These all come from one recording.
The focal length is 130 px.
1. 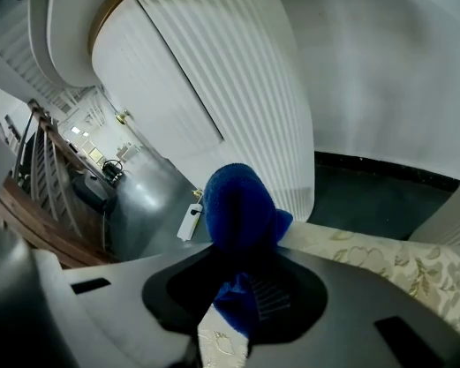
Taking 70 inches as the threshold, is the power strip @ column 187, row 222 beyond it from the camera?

no

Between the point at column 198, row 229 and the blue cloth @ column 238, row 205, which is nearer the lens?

the blue cloth @ column 238, row 205

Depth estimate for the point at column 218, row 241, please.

3.8 inches

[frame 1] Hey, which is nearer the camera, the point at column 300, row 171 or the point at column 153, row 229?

the point at column 300, row 171

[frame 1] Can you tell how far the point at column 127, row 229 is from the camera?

42.9 inches

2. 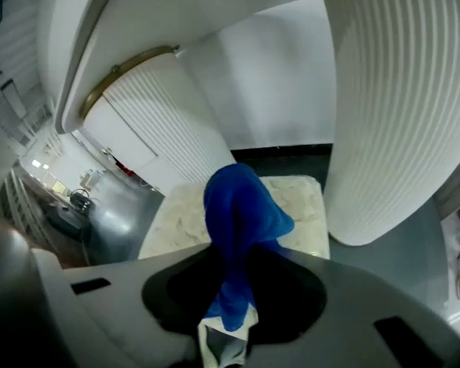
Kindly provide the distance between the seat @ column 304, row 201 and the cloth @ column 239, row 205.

5.5 inches

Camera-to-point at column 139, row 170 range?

16.8 inches

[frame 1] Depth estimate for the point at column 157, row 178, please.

54.6 inches

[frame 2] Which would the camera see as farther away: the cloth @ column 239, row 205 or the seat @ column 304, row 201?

the seat

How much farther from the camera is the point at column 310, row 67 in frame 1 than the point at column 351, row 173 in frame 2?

3.1 inches

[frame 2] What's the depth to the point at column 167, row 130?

13.6 inches

